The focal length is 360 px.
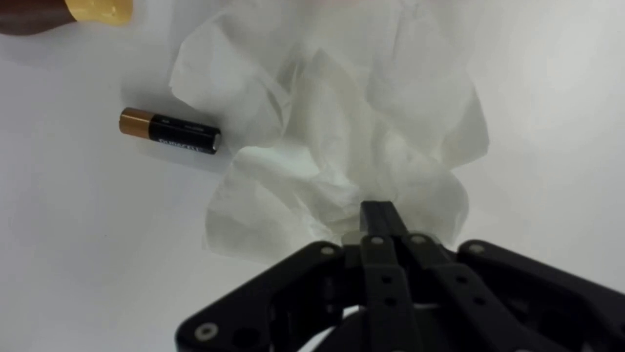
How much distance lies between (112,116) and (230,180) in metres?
0.072

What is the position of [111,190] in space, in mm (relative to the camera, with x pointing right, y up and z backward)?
(-115, -7, -202)

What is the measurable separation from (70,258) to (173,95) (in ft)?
0.423

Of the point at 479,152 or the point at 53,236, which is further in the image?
the point at 53,236

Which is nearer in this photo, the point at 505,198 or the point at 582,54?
the point at 582,54

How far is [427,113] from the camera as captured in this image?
0.514 feet

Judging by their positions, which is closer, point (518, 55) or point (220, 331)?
point (220, 331)

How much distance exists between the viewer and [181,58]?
0.160 meters

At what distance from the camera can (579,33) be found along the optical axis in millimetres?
155

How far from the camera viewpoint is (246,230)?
184mm

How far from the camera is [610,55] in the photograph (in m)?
0.157

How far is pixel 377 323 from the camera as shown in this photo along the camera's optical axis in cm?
7.9

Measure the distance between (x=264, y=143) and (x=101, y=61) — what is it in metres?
0.090

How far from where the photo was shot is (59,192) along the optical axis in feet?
0.674

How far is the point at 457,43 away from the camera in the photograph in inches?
6.32

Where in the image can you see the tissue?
(336, 151)

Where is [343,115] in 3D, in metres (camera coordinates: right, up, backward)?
(0.013, 0.028, -0.158)

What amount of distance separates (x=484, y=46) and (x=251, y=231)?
0.460ft
